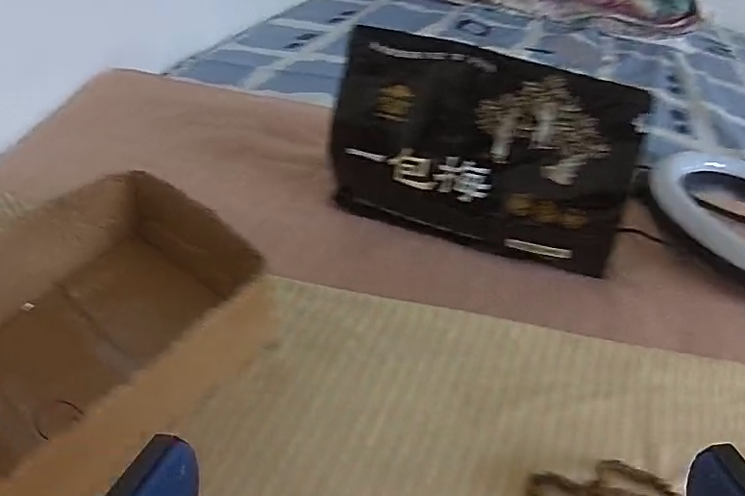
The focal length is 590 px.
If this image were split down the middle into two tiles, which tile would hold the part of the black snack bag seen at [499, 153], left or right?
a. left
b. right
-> b.
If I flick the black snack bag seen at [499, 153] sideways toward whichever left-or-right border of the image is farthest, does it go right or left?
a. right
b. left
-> b.
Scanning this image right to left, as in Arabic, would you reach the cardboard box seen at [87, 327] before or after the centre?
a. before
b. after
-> b.
